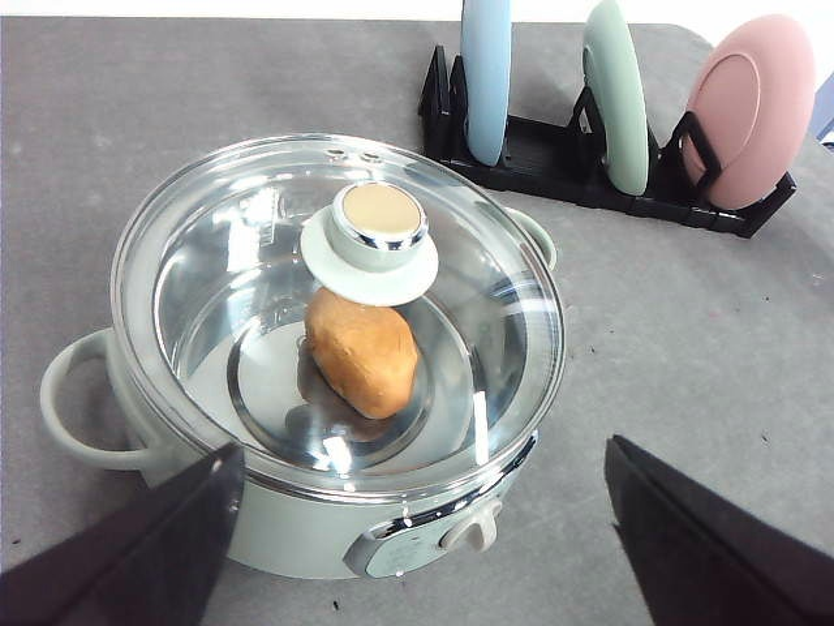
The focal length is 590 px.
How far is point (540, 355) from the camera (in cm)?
34.5
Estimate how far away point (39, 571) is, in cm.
7.7
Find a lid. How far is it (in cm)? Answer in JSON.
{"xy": [213, 287], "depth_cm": 36.9}
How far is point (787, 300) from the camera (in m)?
0.67
